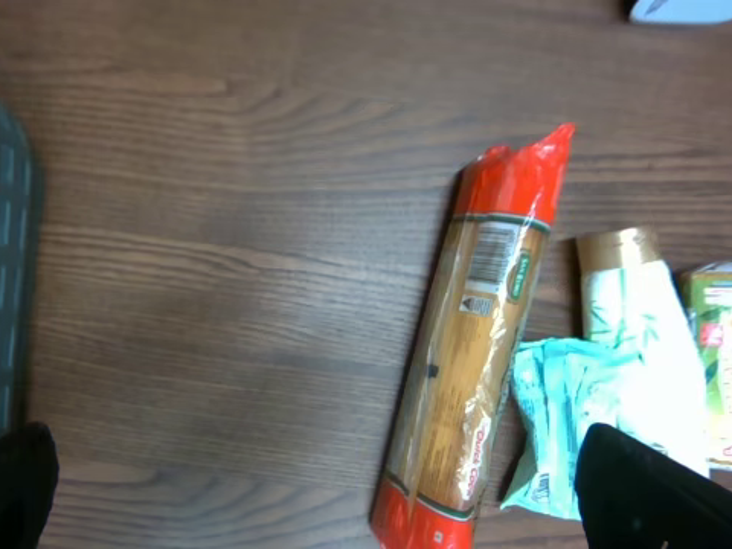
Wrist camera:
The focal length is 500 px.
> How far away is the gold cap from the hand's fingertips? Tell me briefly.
Estimated at 31.9 centimetres.
